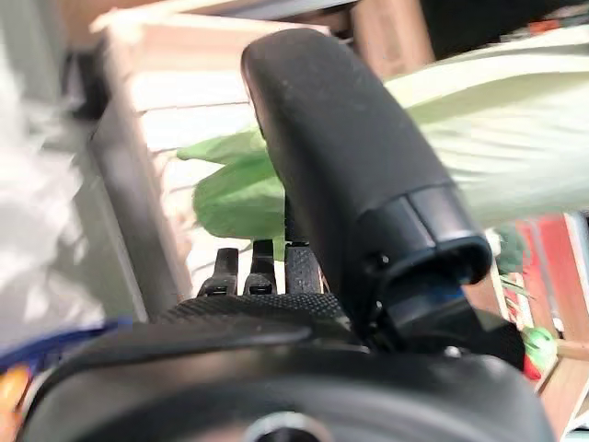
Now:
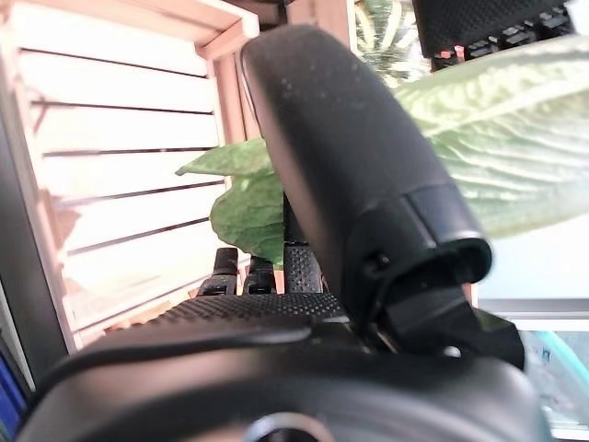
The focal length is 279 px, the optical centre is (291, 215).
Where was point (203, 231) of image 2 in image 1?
hidden
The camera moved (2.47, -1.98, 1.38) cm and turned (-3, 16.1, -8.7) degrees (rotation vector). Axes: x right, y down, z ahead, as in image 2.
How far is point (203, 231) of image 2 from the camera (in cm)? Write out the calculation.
In image 1: hidden, so can't triangulate
Depth ≈ 58.3 cm
